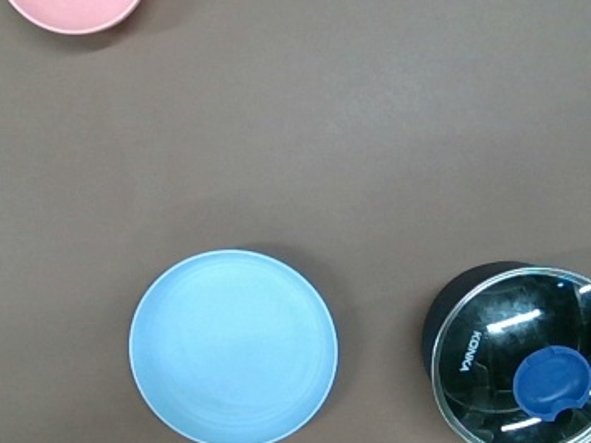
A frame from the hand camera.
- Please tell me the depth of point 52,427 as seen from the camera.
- 636 millimetres, roughly.
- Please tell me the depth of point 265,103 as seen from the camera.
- 607 millimetres, roughly.
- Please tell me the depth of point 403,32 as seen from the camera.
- 599 millimetres, roughly.
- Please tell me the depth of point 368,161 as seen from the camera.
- 611 millimetres, roughly.
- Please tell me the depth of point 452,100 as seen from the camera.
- 603 millimetres, roughly.
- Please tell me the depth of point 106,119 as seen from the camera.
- 611 millimetres, roughly.
